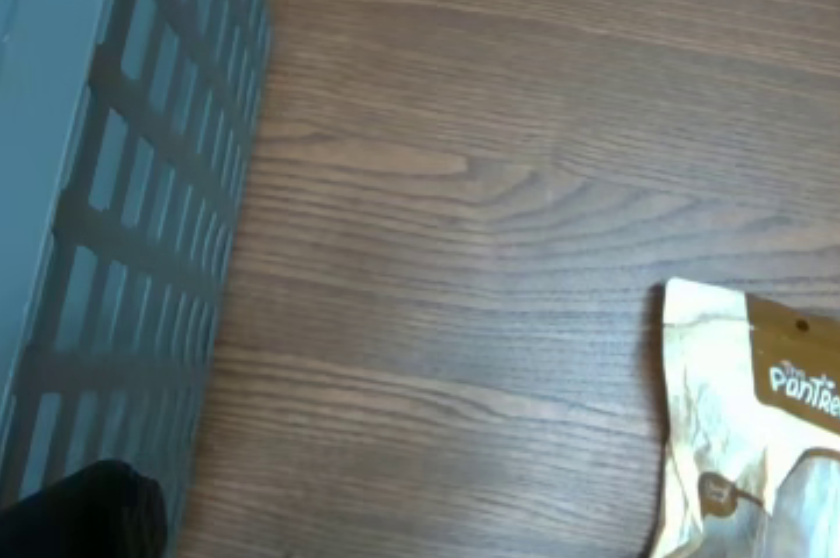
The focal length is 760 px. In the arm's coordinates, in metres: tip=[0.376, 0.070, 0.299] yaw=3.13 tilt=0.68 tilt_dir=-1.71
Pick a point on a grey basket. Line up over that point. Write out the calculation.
Grey basket: pixel (17, 26)
Where the gripper would land: (453, 430)
Gap right in the picture ≈ -0.100 m
Gap up in the picture ≈ 0.090 m
Picture right, in the arm's axes = (cos(yaw), sin(yaw)) = (cos(3.13), sin(3.13)) = (-1.000, 0.012)
Picture up, in the arm's axes = (-sin(yaw), cos(yaw)) = (-0.012, -1.000)
Move = gap right × picture right + gap up × picture up = -0.100 × (-1.000, 0.012) + 0.090 × (-0.012, -1.000) = (0.099, -0.091) m
Target = tip + move = (0.376, 0.070) + (0.099, -0.091) = (0.475, -0.021) m
Length of the move = √(0.099² + (-0.091)²) = 0.134 m
Lined up to begin with (within 0.02 m)? 0.134 ≥ 0.02, so no
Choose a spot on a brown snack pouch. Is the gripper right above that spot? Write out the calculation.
Brown snack pouch: pixel (794, 387)
Where the gripper would land: (453, 430)
Gap right in the picture ≈ 0.166 m
Gap up in the picture ≈ 0.023 m
Picture right, in the arm's axes = (cos(yaw), sin(yaw)) = (cos(3.13), sin(3.13)) = (-1.000, 0.012)
Picture up, in the arm's axes = (-sin(yaw), cos(yaw)) = (-0.012, -1.000)
Move = gap right × picture right + gap up × picture up = 0.166 × (-1.000, 0.012) + 0.023 × (-0.012, -1.000) = (-0.166, -0.021) m
Target = tip + move = (0.376, 0.070) + (-0.166, -0.021) = (0.210, 0.049) m
Length of the move = √((-0.166)² + (-0.021)²) = 0.167 m
Lined up (within 0.02 m)? 0.167 ≥ 0.02, so no
